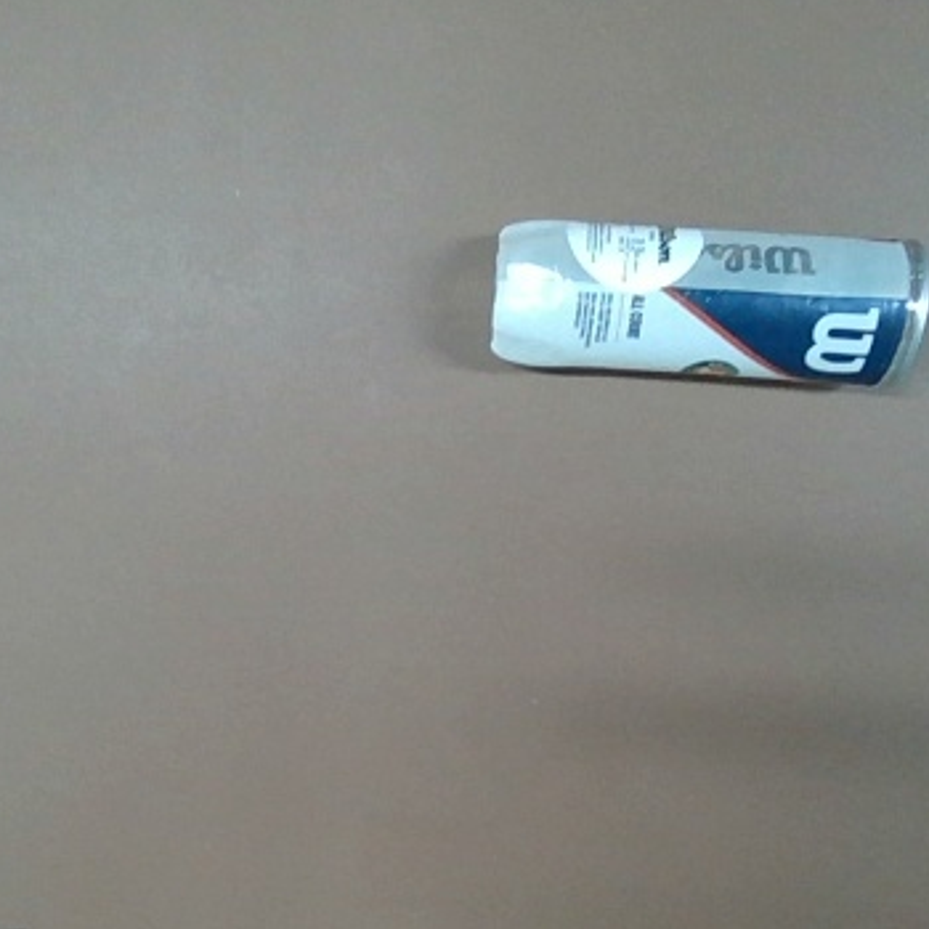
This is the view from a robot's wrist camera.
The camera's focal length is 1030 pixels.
The span of the can from edge to edge is 7.3 centimeters.
In real life, the can is about 21.6 centimeters long.
